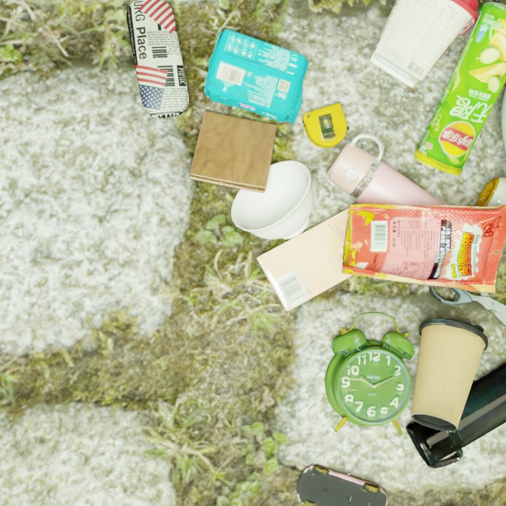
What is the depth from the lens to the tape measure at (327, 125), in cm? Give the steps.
Edge pixels: (306, 133), (346, 121)
True size across the view ≈ 5.8 cm
Size in pixels = √((346 − 306)² + (133 − 121)²) = 42 px
Focal length ≈ 640 px
Distance from the camera = focal length × true size / size in pixels = 640 × 5.8 / 42 = 88.4 cm
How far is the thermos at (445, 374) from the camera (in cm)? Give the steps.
Edge pixels: (454, 319), (444, 430)
True size across the view ≈ 14.6 cm
Size in pixels = √((454 − 444)² + (430 − 319)²) = 111 px
Distance from the camera = focal length × true size / size in pixels = 640 × 14.6 / 111 = 84.2 cm
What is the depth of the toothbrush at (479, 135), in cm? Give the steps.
Edge pixels: (480, 39), (476, 141)
True size across the view ≈ 14.7 cm
Size in pixels = √((480 − 476)² + (141 − 39)²) = 102 px
Distance from the camera = focal length × true size / size in pixels = 640 × 14.7 / 102 = 92.2 cm
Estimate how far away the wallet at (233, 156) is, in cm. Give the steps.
Edge pixels: (196, 146), (271, 161)
True size across the view ≈ 10.1 cm
Size in pixels = √((271 − 196)² + (161 − 146)²) = 76 px
Distance from the camera = focal length × true size / size in pixels = 640 × 10.1 / 76 = 85.1 cm
